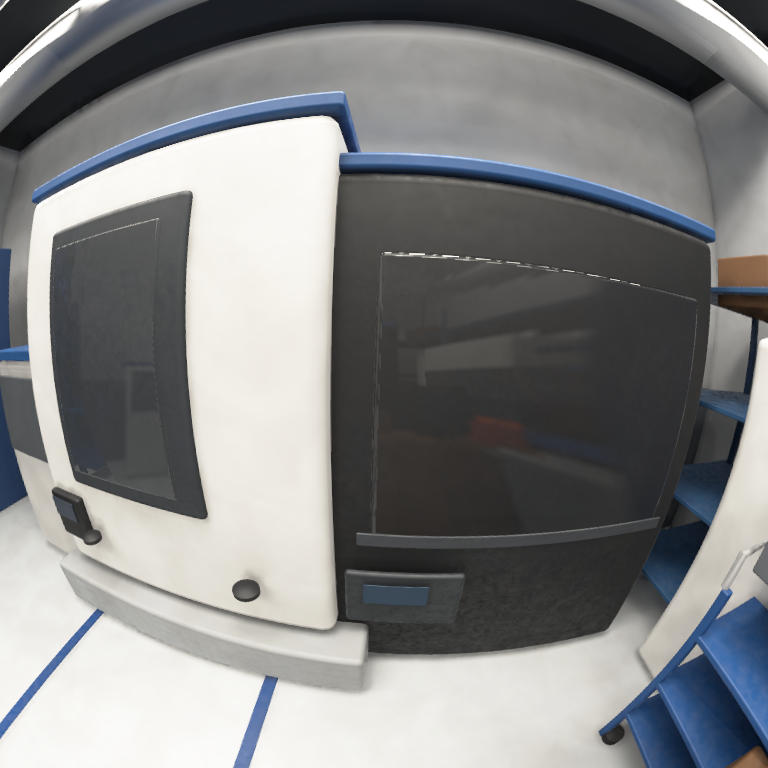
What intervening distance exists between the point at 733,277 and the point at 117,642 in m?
3.879

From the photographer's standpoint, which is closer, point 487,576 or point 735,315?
point 487,576

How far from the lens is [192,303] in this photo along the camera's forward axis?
98.7 cm

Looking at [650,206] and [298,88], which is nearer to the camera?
[650,206]

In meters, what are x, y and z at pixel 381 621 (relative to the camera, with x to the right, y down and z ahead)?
(-0.011, 1.081, 1.274)

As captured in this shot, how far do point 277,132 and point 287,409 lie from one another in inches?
36.53

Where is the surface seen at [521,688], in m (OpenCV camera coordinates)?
(0.713, 1.579, 1.138)

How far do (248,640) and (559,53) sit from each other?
4.467 m

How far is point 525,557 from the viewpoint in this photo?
48.79 inches

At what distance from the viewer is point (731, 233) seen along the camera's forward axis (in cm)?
155.1

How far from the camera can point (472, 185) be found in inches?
37.94

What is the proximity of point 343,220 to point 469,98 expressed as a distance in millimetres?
1814

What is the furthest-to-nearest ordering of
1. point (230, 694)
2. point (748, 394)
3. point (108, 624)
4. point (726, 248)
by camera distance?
point (726, 248) → point (748, 394) → point (108, 624) → point (230, 694)

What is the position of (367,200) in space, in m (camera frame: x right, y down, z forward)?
(-0.054, -0.599, 0.991)

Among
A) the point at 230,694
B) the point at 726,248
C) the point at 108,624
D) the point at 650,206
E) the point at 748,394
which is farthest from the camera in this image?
the point at 726,248

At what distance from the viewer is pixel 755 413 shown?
0.786 meters

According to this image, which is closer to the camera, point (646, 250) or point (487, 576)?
point (646, 250)

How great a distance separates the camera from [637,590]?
64.95 inches

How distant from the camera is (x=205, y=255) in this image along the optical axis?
37.47 inches

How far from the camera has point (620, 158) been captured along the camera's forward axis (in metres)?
1.734

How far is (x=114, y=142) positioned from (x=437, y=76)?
9.544 feet

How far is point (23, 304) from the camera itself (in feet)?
7.226

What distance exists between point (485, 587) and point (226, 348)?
4.723 ft
